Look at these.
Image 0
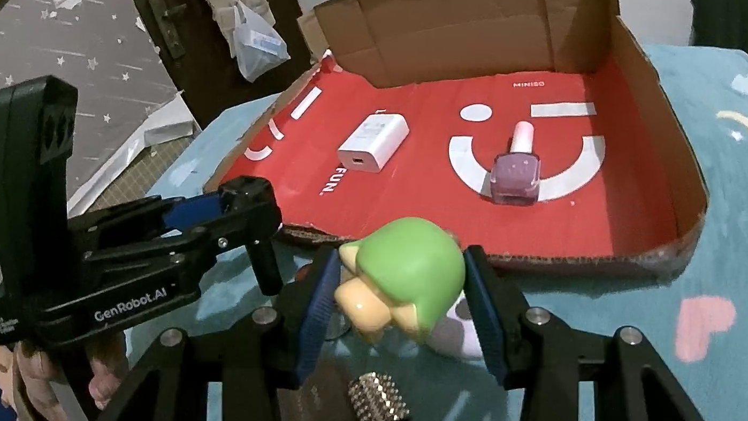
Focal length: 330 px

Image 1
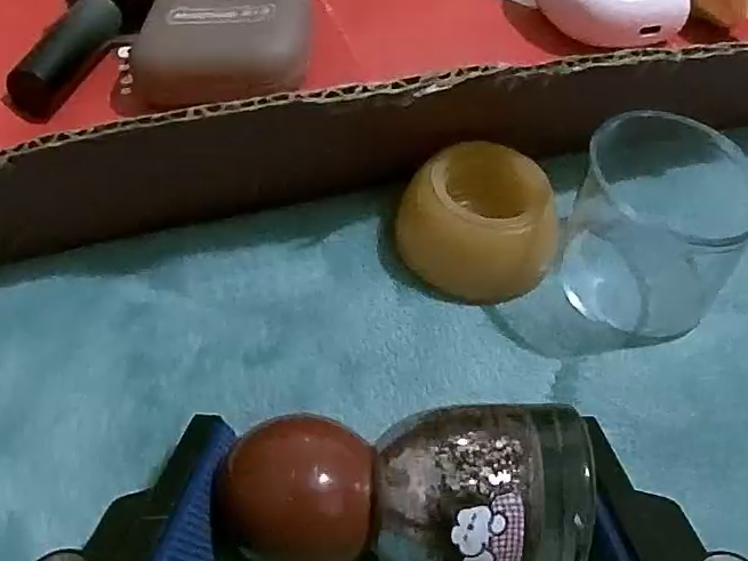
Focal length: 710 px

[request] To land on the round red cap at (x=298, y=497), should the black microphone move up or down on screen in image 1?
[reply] Down.
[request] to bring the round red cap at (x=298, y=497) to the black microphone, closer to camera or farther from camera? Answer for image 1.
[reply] Farther.
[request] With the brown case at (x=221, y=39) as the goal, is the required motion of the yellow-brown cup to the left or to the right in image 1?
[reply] Left.
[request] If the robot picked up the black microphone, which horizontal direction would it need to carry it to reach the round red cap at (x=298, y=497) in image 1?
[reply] Right.
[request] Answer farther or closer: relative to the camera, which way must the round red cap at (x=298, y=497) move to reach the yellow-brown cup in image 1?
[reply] Farther.
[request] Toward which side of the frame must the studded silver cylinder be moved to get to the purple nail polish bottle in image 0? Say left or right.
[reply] Right.
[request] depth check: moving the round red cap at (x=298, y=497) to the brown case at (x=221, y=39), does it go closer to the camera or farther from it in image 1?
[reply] Farther.
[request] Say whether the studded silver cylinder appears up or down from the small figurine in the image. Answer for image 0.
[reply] Down.
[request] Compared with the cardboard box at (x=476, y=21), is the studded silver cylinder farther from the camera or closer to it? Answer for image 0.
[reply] Closer.
